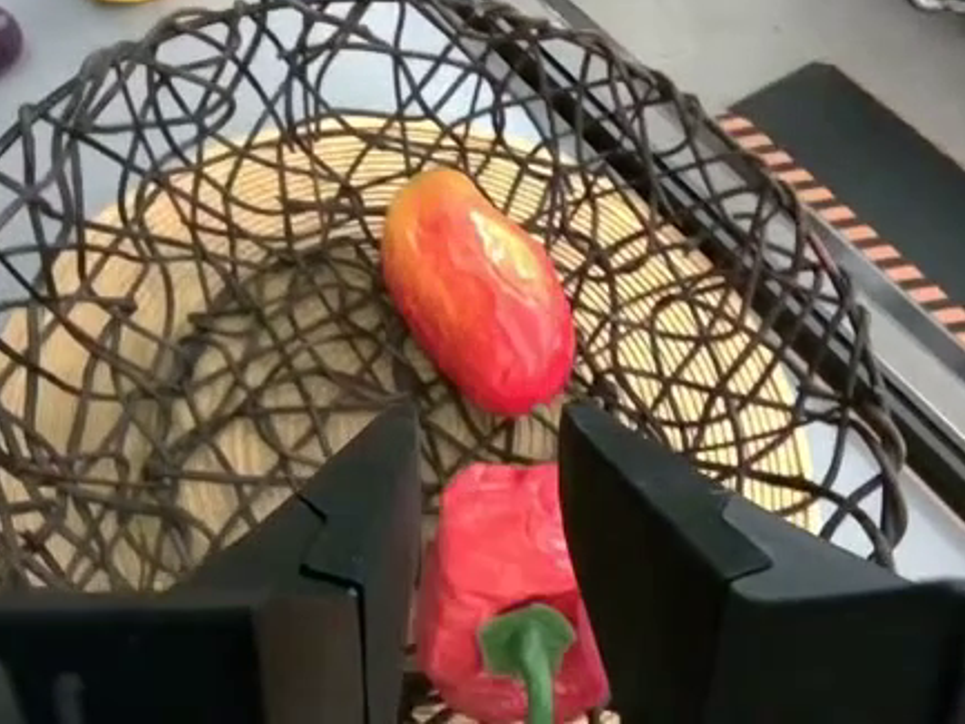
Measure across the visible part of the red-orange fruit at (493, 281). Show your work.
Physical size ≈ 6.7 cm
Opposite edges: (415, 341), (543, 245)
Apparent size = sqrt((543 - 415)^2 + (341 - 245)^2) = 160 px
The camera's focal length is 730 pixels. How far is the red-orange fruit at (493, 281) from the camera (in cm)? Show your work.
Depth = focal length * physical size / apparent size = 730 * 6.7 / 160 = 30.6 cm
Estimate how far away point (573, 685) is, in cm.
21.3
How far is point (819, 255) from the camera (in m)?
0.266
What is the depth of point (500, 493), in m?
0.233
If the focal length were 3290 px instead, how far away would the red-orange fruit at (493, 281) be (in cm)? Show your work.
Depth = focal length * physical size / apparent size = 3290 * 6.7 / 160 = 137.8 cm
